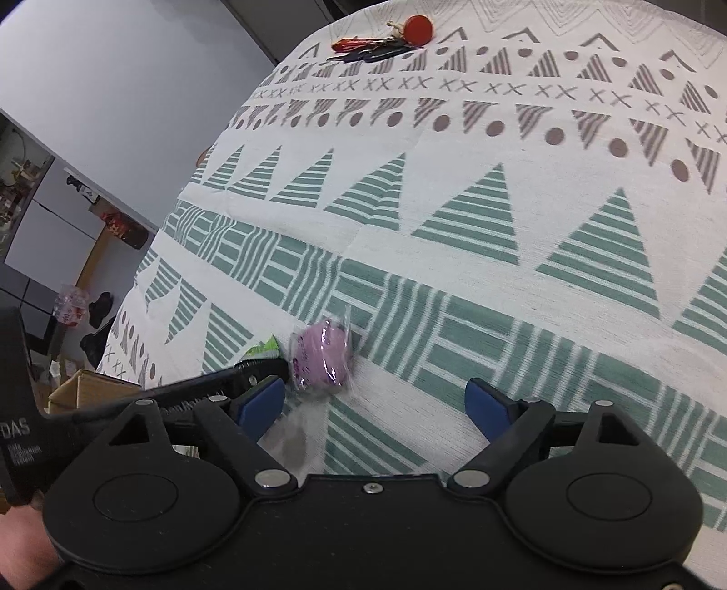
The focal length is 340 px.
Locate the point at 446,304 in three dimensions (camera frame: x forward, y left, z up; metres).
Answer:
(0.188, -0.041, -0.003)

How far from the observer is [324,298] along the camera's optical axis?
236 mm

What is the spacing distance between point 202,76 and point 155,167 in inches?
17.26

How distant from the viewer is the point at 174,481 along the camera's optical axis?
1.92 inches

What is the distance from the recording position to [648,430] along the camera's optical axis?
112 mm

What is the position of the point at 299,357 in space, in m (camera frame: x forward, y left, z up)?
(0.201, 0.045, -0.036)

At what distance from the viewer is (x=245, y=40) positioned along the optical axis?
112.7 cm

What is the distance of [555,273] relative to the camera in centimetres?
16.4

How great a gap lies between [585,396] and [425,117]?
244 millimetres

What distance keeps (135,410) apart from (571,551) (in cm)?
10.4

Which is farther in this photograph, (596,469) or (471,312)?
(471,312)

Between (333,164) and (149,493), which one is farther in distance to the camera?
(333,164)

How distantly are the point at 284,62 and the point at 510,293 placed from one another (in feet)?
1.76

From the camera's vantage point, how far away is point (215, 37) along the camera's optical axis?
1.02 meters

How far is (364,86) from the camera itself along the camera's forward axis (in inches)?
12.69

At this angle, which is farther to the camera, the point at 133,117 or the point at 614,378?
the point at 133,117

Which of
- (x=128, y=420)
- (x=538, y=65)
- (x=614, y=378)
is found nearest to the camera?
(x=128, y=420)

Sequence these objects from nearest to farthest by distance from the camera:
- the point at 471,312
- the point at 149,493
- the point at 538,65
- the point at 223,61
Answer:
1. the point at 149,493
2. the point at 471,312
3. the point at 538,65
4. the point at 223,61

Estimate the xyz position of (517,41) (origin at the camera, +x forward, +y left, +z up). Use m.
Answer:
(0.251, -0.149, 0.265)

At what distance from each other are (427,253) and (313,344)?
0.09m

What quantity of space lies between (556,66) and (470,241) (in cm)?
20.4

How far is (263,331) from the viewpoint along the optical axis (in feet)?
0.84

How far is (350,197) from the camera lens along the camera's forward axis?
0.26 meters
